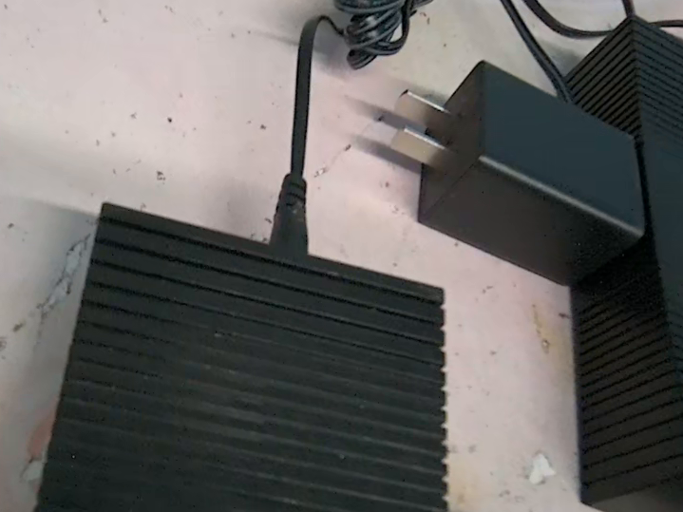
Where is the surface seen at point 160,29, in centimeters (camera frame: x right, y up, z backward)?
(-5.0, 5.5, -17.5)

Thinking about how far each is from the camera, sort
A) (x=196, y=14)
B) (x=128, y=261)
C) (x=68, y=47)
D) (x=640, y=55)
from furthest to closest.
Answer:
(x=640, y=55), (x=196, y=14), (x=68, y=47), (x=128, y=261)

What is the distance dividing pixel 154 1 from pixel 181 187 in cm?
5.7

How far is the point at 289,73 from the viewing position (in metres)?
0.190

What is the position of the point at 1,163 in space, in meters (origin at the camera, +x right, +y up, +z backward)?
(-0.074, 0.019, -0.132)

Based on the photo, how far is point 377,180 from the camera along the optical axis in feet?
0.610

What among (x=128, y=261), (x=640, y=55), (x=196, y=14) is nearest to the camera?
(x=128, y=261)

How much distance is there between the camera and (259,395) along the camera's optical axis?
101mm

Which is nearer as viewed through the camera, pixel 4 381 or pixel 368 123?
pixel 4 381

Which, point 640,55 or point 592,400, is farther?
point 640,55

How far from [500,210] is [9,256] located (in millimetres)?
120

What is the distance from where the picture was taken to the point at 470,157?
0.563ft

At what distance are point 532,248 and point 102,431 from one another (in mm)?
135

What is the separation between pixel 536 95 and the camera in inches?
7.48

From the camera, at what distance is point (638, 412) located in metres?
0.163

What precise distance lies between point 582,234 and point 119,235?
4.96 inches

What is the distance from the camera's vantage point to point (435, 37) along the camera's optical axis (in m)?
0.232

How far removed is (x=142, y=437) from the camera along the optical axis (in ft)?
0.291

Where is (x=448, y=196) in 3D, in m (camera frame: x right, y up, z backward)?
(0.025, 0.012, -0.176)

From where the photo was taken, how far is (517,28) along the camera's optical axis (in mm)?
254

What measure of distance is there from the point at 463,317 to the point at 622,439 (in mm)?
45

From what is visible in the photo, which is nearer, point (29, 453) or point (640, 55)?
point (29, 453)
